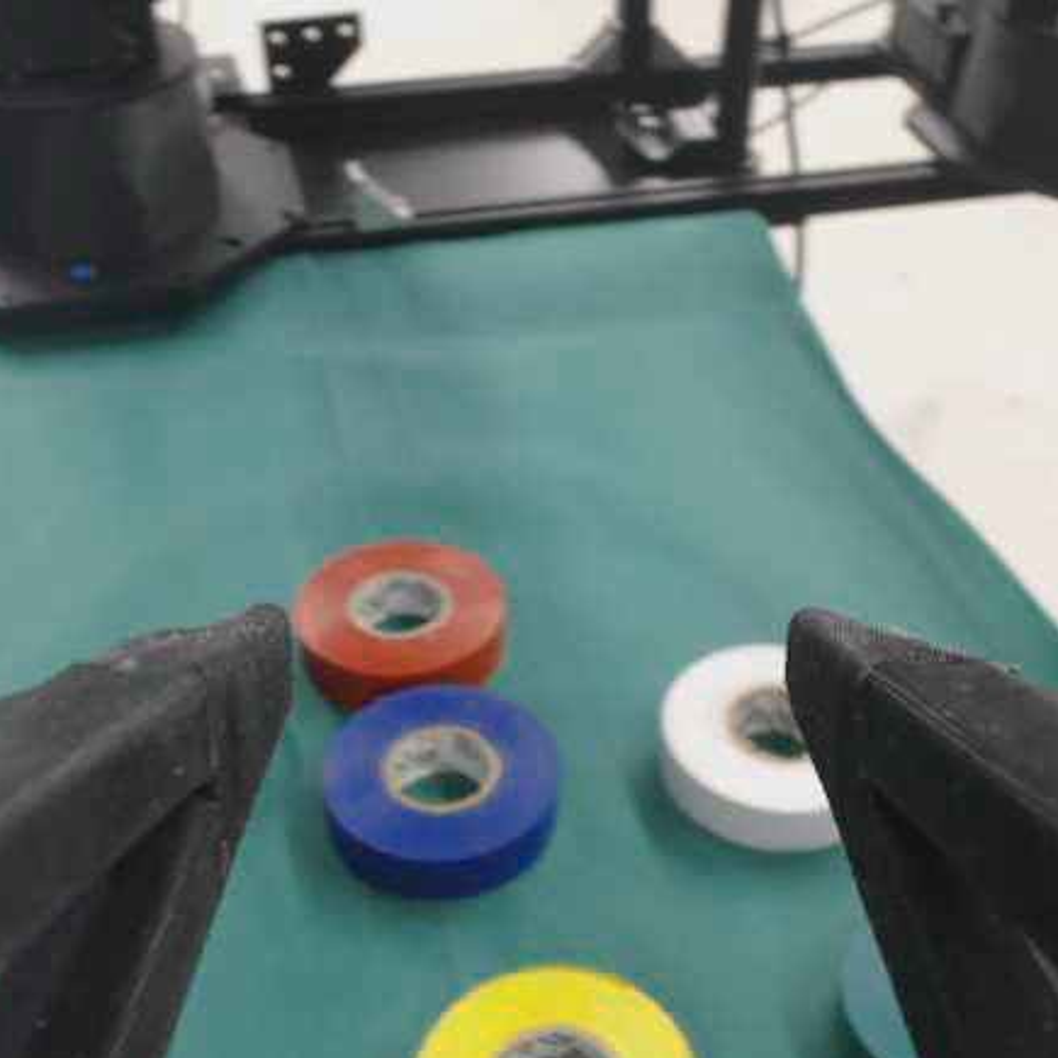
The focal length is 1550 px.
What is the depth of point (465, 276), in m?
0.77
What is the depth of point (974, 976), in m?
0.13
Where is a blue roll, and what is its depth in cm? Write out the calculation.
Location: (446, 772)
Endpoints: (324, 791), (558, 791)
Apparent size = 558 - 324 = 234 px
Physical size ≈ 7.2 cm
Depth = focal length · physical size / apparent size = 1550 · 7.2 / 234 = 47.7 cm
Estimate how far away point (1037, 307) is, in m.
2.42
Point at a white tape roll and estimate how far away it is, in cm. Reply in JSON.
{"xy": [738, 767], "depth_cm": 49.0}
